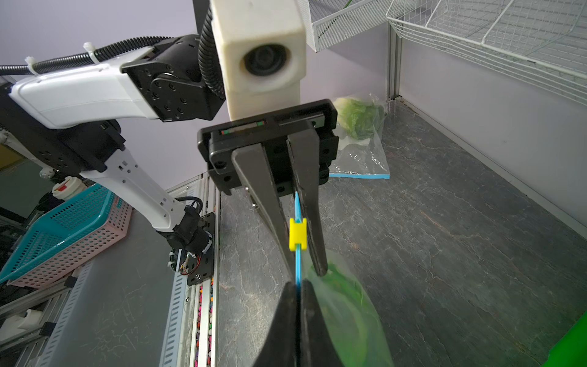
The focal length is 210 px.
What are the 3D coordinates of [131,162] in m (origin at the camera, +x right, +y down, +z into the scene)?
(-0.302, -0.028, 0.378)

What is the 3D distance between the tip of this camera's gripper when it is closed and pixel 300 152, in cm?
7.7

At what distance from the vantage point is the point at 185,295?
20.43 inches

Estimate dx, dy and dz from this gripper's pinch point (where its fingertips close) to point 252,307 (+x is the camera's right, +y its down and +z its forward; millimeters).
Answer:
(-93, 215, 357)

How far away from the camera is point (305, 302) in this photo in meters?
0.081

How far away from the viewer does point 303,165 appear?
0.437 ft

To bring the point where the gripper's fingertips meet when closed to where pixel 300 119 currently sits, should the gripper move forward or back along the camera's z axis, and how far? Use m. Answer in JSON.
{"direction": "forward", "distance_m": 0.051}

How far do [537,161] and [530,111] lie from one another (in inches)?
3.84

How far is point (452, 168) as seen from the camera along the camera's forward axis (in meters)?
0.507

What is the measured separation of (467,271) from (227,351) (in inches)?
19.07

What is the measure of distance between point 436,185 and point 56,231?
4.190ft

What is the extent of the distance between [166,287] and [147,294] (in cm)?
5.8

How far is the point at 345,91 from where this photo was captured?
73.2 centimetres

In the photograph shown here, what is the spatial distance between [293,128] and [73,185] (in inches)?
40.34

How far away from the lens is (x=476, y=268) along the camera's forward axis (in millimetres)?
374

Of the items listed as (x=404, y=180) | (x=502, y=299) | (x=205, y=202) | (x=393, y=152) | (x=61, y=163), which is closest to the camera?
(x=61, y=163)

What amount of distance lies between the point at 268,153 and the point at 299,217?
0.157 feet

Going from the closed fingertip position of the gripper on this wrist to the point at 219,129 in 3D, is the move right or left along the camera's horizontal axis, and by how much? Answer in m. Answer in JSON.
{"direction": "left", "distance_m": 0.052}

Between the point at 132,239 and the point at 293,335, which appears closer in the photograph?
the point at 293,335

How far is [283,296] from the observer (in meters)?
0.085

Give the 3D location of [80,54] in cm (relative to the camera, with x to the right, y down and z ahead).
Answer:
(-22.8, -12.2, 21.7)

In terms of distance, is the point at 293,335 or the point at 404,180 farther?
the point at 404,180

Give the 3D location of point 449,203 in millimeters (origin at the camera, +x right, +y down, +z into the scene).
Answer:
(345, 53, 459)

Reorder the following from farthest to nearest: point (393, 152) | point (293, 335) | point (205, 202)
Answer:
point (205, 202) > point (393, 152) > point (293, 335)

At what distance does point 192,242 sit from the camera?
53.2 centimetres

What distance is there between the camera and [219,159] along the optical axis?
13.2 centimetres

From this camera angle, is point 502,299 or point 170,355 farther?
point 170,355
